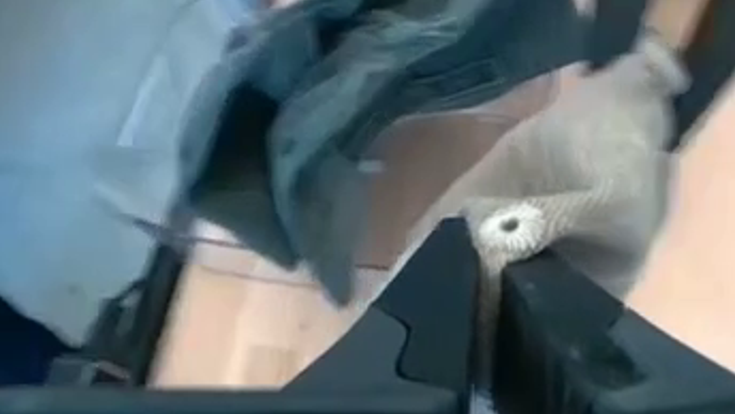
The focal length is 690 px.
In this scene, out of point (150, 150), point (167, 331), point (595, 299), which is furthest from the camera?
point (167, 331)

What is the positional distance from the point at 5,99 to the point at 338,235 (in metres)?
1.738

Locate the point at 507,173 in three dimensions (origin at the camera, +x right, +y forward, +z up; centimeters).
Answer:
(2.3, 11.4, 0.6)

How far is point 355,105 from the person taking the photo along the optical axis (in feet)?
0.980

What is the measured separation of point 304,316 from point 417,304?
1.305 feet

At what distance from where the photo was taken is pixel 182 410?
3.6 cm

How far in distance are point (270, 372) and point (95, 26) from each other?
1.662 metres

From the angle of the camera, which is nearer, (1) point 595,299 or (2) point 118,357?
(1) point 595,299

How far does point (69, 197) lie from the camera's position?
160.1 centimetres

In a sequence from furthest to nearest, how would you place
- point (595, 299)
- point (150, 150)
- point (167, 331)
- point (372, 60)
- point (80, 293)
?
point (80, 293) → point (167, 331) → point (150, 150) → point (372, 60) → point (595, 299)

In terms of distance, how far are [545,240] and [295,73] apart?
0.245 m

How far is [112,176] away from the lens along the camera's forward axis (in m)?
0.418

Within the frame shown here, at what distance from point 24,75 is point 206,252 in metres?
1.579

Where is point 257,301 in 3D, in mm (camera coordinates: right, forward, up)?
(-74, 479, -63)

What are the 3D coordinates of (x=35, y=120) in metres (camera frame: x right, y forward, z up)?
(-0.820, 1.740, 0.217)

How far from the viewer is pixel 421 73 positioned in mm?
394

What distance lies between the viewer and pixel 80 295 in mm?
1476

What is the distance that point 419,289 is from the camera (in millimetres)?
81

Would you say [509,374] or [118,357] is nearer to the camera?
[509,374]

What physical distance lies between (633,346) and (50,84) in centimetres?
193.8

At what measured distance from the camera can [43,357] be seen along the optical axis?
3.877ft

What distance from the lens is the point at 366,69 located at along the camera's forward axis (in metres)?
0.296

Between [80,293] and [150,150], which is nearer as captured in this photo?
[150,150]
